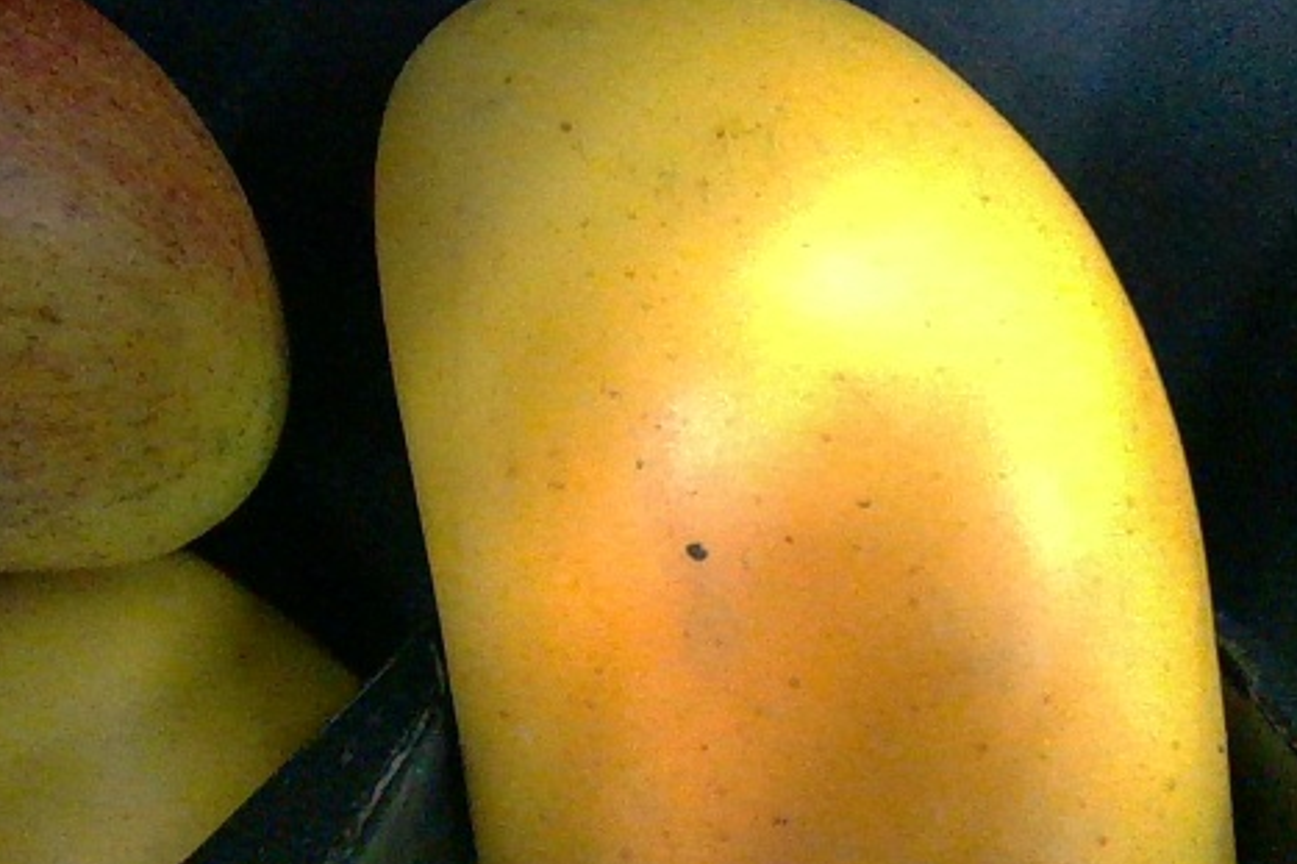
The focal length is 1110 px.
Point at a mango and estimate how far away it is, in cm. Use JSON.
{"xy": [804, 543], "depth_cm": 7.1}
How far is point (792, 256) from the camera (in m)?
0.07
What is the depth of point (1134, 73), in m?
0.11
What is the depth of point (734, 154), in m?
0.07
